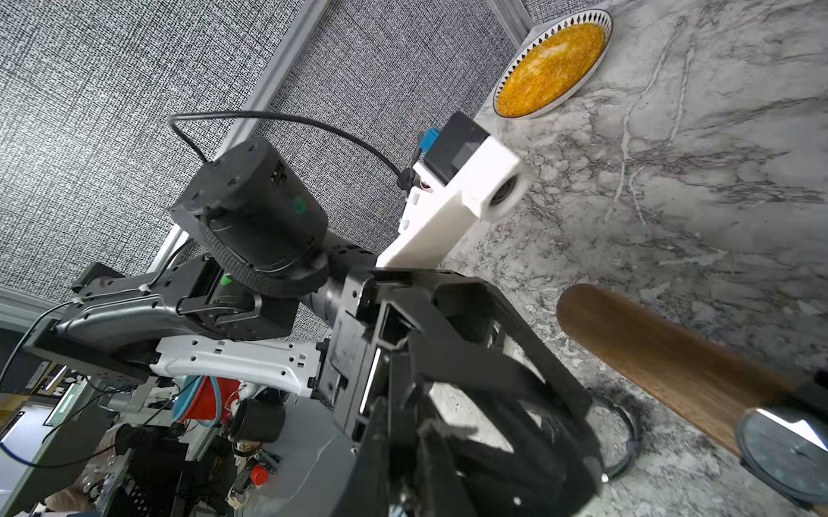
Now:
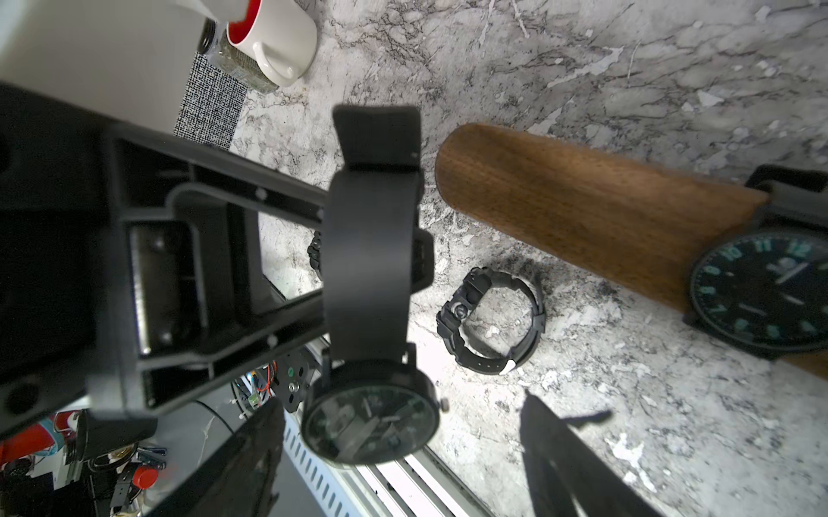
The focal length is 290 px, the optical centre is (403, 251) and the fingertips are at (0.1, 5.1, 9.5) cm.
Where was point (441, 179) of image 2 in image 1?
[560, 313]
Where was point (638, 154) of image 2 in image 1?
[740, 335]
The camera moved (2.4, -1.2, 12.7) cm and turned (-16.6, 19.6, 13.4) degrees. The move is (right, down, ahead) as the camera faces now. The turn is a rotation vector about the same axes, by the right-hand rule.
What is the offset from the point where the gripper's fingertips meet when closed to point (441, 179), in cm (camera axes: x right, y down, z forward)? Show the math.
In image 1: (560, 313)
Lens distortion: small, but non-square pixels can throw off triangulation
Depth by eye ≈ 17.7 cm
Right of the camera ≈ 2.3 cm
Down from the camera ≈ -4.1 cm
From the fingertips = (right, down, depth) - fingertips = (2.3, -4.1, 17.7) - (0.1, 5.1, 9.5) = (2.2, -9.2, 8.2) cm
Would closing now pinch that exact spot? no
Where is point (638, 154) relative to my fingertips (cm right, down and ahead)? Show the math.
In image 1: (740, 335)
Lens distortion: small
Corrected for the turn = (740, 335) rotated by (16.6, -19.6, -13.4) degrees = (567, 189)
Parallax in x = 567 - 638 = -71 px
Pixels from centre = 567 - 403 = 164 px
Depth = (focal length · move right - pixels from centre · move ahead) / parallax = (290 · 2.4 - 164 · 12.7) / (-71) = (696 - 2082.8) / (-71) = -1386.8 / (-71) = 19.5 cm
Right of the camera ≈ 15.9 cm
Down from the camera ≈ -6.0 cm
From the fingertips = (right, down, depth) - fingertips = (15.9, -6.0, 19.5) - (0.1, 5.1, 9.5) = (15.8, -11.1, 10.0) cm
Would closing now pinch that exact spot? no
